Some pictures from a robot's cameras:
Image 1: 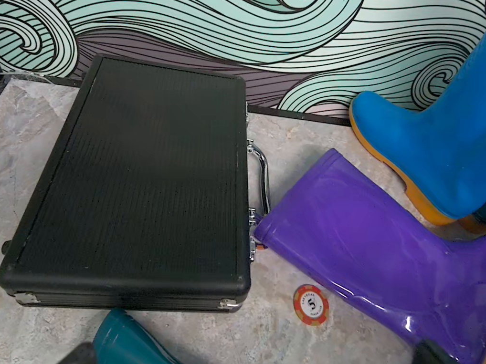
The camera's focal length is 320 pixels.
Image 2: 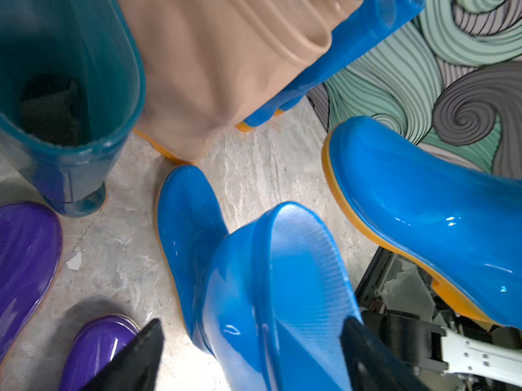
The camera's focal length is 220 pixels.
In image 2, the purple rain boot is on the left.
